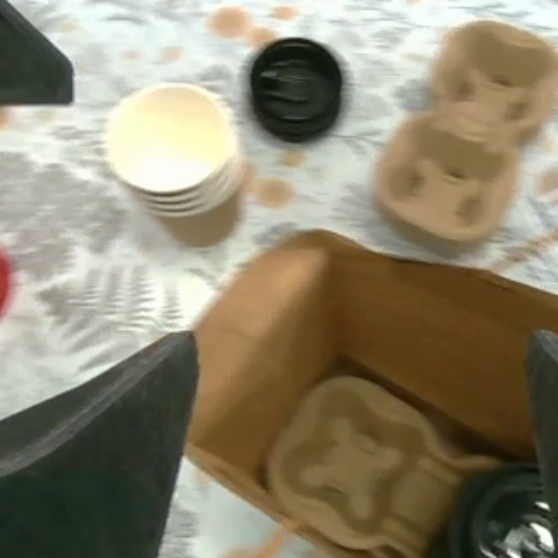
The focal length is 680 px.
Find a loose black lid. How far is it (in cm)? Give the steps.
Pixel: (295, 88)
Endpoints: (296, 38), (296, 143)
Apparent span = 143 - 38 = 105 px
Actual span ≈ 9.6 cm
Depth = focal length * actual span / apparent span = 680 * 9.6 / 105 = 62.2 cm
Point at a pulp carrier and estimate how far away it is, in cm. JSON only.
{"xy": [369, 471], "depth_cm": 49.3}
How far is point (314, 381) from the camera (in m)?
0.475
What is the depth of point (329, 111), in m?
0.592
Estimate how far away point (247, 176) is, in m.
0.606
